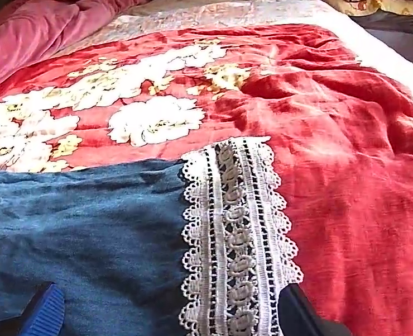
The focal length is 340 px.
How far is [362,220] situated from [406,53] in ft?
4.78

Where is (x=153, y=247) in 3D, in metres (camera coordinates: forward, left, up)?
(0.215, 0.034, -0.051)

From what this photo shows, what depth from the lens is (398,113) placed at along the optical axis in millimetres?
304

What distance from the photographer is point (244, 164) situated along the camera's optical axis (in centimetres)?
24.1

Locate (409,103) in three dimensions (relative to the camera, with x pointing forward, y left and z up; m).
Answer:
(0.303, -0.209, 0.069)

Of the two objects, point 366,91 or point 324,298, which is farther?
point 366,91

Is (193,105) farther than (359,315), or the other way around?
(193,105)

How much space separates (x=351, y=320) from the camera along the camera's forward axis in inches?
6.34

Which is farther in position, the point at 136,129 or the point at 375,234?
the point at 136,129

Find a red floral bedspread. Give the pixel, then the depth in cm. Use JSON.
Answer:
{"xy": [369, 179], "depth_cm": 24.3}

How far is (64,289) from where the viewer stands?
0.19m

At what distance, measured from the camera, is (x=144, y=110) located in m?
0.41

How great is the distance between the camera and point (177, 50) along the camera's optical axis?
0.61 meters

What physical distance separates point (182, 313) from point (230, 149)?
0.12 m

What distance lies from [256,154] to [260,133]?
0.07 m

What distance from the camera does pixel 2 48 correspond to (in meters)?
0.75

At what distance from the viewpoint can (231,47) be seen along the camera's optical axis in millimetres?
572

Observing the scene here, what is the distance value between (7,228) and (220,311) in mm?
184
